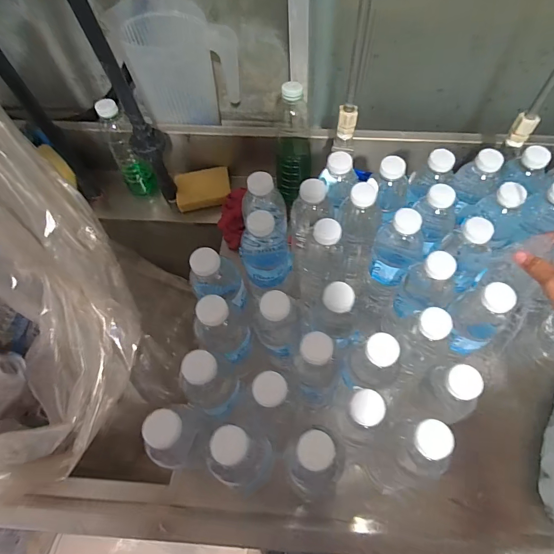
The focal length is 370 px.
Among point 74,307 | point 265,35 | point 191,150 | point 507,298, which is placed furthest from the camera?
point 191,150

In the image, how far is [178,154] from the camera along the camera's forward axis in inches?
28.91

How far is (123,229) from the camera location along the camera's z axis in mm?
694

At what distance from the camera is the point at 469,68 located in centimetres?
60.2

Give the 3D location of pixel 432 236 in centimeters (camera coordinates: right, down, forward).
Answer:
(20.5, -5.3, 47.4)

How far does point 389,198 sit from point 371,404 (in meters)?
0.286

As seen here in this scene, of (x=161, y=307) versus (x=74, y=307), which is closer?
(x=74, y=307)

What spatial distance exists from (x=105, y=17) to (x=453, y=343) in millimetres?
762

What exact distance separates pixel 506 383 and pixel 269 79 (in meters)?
0.659

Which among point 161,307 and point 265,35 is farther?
point 161,307

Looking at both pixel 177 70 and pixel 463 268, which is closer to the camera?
pixel 463 268

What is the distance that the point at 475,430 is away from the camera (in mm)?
539

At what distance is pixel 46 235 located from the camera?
1.319ft

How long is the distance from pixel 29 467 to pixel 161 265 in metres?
0.407

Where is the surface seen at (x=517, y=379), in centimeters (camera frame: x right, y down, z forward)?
(35.1, 14.8, 51.4)

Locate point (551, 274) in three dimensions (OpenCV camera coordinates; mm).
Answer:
(275, -3, 354)

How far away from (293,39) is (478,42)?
0.294 metres

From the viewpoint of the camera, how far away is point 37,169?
0.416m

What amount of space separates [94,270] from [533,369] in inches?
24.73

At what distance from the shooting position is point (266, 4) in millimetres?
592

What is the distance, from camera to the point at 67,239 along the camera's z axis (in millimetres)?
431

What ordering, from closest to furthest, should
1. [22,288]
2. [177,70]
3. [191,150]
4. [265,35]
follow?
[22,288], [177,70], [265,35], [191,150]

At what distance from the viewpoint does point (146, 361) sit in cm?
59.1
